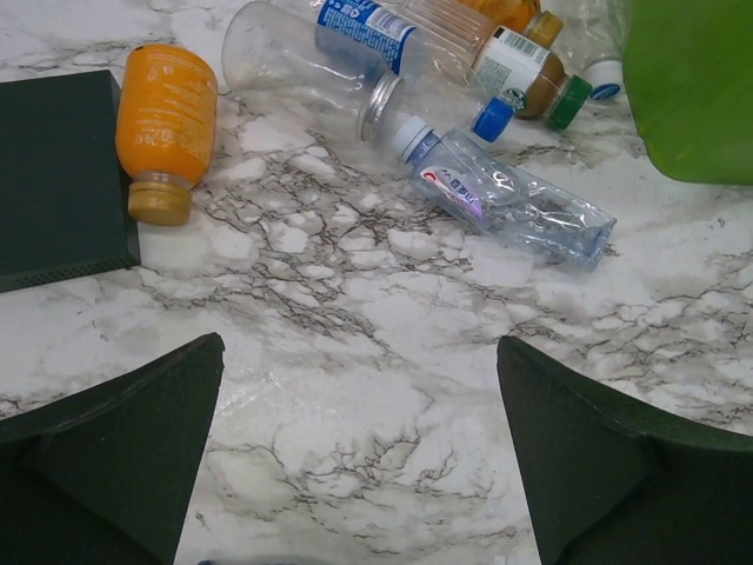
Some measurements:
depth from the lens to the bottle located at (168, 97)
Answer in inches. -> Estimated at 12.2 in.
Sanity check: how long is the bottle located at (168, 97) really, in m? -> Approximately 0.125 m.
